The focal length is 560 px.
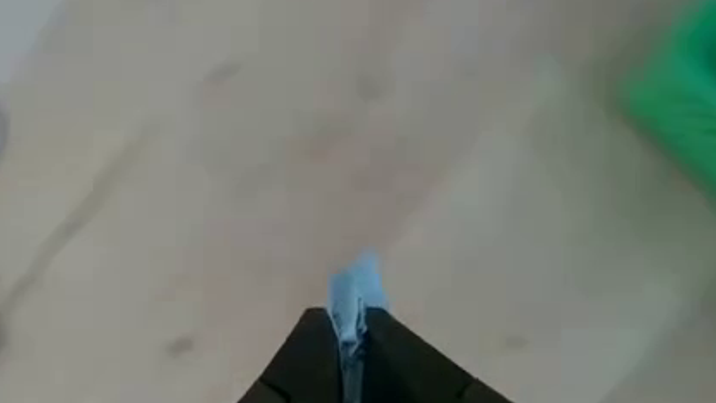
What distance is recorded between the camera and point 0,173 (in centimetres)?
18.4

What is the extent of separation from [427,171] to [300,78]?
0.054 meters

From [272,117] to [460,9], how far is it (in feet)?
0.243

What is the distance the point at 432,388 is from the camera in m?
0.072

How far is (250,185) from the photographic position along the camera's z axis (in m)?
0.191

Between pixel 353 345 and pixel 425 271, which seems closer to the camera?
pixel 353 345

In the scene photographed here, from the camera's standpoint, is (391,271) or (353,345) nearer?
(353,345)

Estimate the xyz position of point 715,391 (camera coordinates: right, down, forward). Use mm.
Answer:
(121, 65, 202)

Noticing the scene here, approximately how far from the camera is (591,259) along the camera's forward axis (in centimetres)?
19.9

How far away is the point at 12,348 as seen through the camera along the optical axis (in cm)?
18.3

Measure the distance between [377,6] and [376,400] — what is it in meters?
0.149

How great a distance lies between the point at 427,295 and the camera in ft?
0.638

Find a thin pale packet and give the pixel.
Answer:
[353,298]

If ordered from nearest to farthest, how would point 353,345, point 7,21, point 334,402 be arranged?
point 334,402
point 353,345
point 7,21

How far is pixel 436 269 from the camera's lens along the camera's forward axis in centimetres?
19.5

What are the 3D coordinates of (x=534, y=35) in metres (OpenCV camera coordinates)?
(0.059, -0.056, 0.201)

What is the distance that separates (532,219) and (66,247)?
163mm

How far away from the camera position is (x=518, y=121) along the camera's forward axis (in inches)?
7.83
